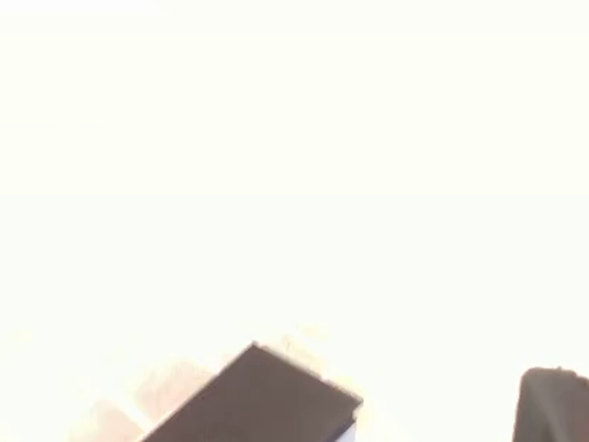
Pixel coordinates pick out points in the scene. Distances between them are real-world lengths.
Straight-line distance, the spot at column 67, row 34 to the spot at column 217, row 301: 304mm.
distance from the spot at column 271, row 300 to the spot at column 27, row 287 is roughly 140mm
The spot at column 271, row 300 is at a depth of 471mm.
By my estimate, the spot at column 167, row 32 is 670mm from the camera.
